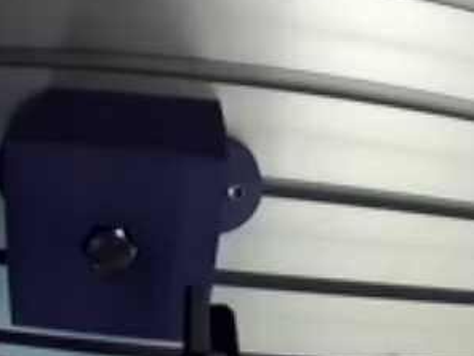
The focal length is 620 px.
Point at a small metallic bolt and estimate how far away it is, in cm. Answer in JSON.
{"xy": [109, 249], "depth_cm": 20.9}
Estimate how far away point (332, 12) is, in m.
0.24
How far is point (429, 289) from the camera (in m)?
0.31
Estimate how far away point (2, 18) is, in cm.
23.8
